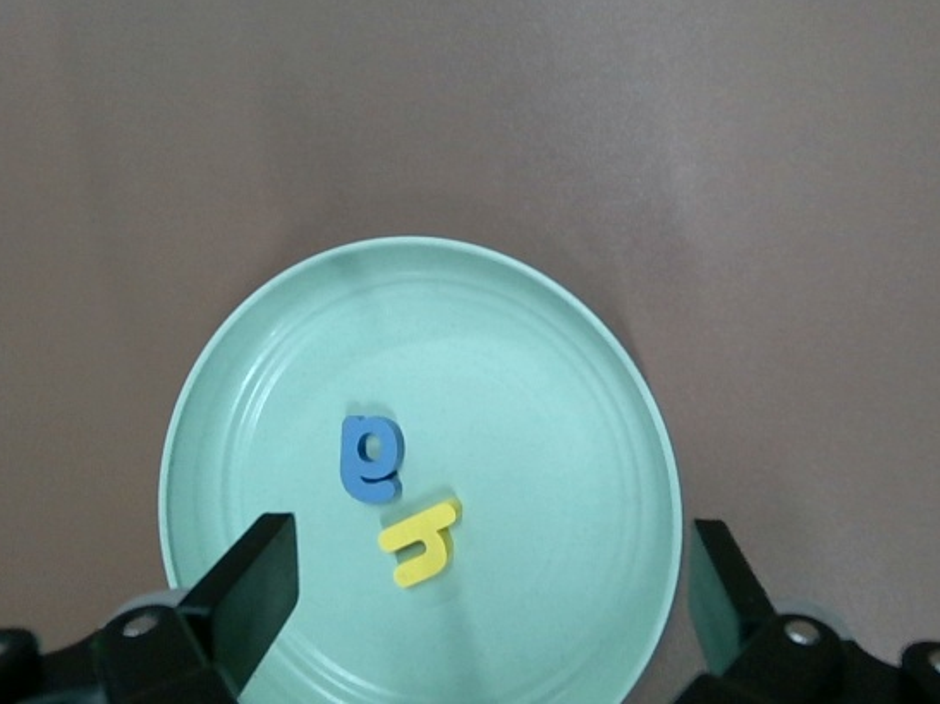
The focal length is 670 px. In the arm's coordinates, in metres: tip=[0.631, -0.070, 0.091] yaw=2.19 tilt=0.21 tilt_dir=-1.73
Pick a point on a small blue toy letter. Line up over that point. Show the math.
Small blue toy letter: at (368, 479)
Spot straight below the gripper: (547, 475)
Offset right in the image ~ -0.070 m
Offset up in the image ~ -0.002 m
Image right, in the arm's axes = (cos(yaw), sin(yaw)) = (cos(2.19), sin(2.19)) = (-0.580, 0.814)
Image up, in the arm's axes = (-sin(yaw), cos(yaw)) = (-0.814, -0.580)
Move = offset right * image right + offset up * image up = -0.070 * (-0.580, 0.814) + (-0.002) * (-0.814, -0.580) = (0.042, -0.056) m
Target = tip + move = (0.631, -0.070) + (0.042, -0.056) = (0.673, -0.126) m
Distance to move = sqrt(0.042**2 + (-0.056)**2) = 0.070 m
Lined up before the move (within 0.02 m)? 0.070 >= 0.02, so no
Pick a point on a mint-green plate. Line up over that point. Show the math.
Mint-green plate: at (524, 411)
Spot straight below the gripper: (547, 475)
Offset right in the image ~ -0.008 m
Offset up in the image ~ 0.024 m
Image right, in the arm's axes = (cos(yaw), sin(yaw)) = (cos(2.19), sin(2.19)) = (-0.580, 0.814)
Image up, in the arm's axes = (-sin(yaw), cos(yaw)) = (-0.814, -0.580)
Move = offset right * image right + offset up * image up = -0.008 * (-0.580, 0.814) + 0.024 * (-0.814, -0.580) = (-0.015, -0.020) m
Target = tip + move = (0.631, -0.070) + (-0.015, -0.020) = (0.616, -0.090) m
Distance to move = sqrt((-0.015)**2 + (-0.020)**2) = 0.025 m
Lined up before the move (within 0.02 m)? 0.025 >= 0.02, so no
